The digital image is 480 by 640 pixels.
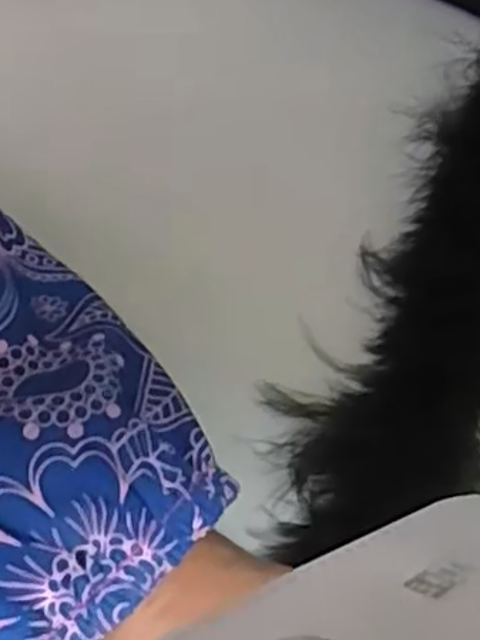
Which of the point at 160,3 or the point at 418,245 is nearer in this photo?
the point at 418,245

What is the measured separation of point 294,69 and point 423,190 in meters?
0.09

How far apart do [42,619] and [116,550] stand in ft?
0.07

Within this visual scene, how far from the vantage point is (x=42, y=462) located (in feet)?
0.67

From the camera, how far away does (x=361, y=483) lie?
0.910ft

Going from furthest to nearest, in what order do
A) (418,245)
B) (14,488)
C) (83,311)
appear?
1. (418,245)
2. (83,311)
3. (14,488)

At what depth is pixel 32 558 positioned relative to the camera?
0.678 ft

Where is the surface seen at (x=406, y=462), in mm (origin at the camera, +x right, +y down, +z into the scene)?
(54, 46, 283)

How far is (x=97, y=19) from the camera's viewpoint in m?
0.40

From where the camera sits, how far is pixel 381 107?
1.230 ft

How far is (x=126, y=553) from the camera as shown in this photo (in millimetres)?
205

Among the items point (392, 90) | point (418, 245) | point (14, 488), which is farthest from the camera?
point (392, 90)

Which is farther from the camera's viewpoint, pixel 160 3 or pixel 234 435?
pixel 160 3

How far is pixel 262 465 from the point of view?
0.918 feet

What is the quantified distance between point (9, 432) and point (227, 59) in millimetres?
255

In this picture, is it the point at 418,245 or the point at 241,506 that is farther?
the point at 418,245

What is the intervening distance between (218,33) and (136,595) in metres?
0.29

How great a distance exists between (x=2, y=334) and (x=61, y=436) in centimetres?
3.8

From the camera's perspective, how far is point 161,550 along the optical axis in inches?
8.17

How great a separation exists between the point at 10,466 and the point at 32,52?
265mm

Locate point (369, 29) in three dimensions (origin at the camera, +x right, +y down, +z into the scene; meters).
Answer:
(0.066, -0.147, 0.411)

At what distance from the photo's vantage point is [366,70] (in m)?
0.39

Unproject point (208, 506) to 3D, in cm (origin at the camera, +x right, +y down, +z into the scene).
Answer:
(-0.8, 4.6, 21.8)
